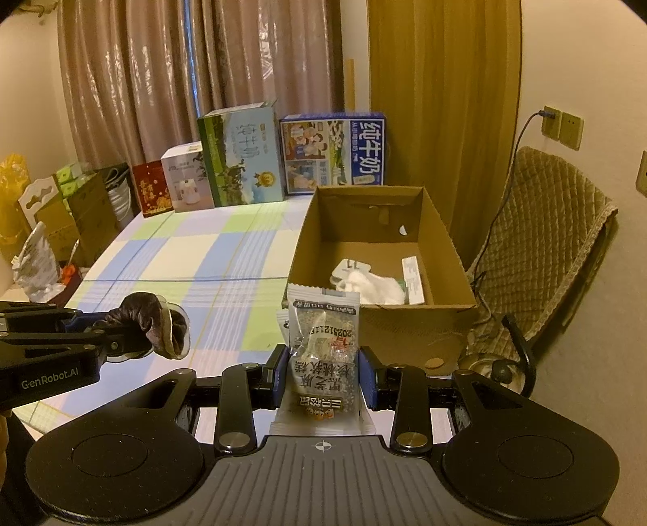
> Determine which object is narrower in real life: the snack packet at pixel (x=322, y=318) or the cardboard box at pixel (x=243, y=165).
The snack packet.
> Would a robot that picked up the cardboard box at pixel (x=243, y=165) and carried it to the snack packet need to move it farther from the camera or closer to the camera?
Closer.
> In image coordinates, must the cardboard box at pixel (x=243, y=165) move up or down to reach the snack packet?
Down.
